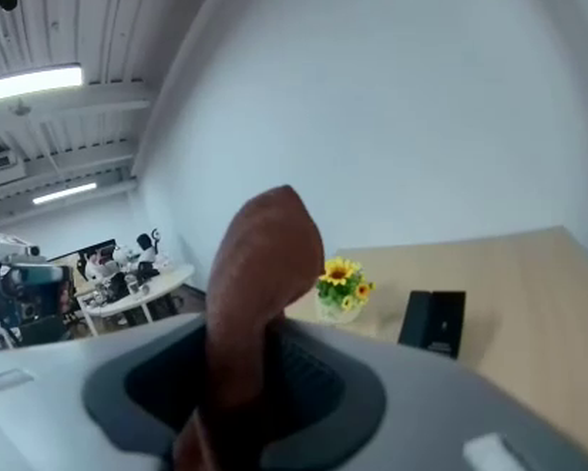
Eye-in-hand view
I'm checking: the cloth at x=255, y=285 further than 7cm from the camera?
Yes.
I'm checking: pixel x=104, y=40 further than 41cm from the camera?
Yes.
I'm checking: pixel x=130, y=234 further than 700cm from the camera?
No.
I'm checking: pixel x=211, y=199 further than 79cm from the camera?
Yes.
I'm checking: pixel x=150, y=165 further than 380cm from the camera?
No.
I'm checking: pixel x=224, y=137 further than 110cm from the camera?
Yes.
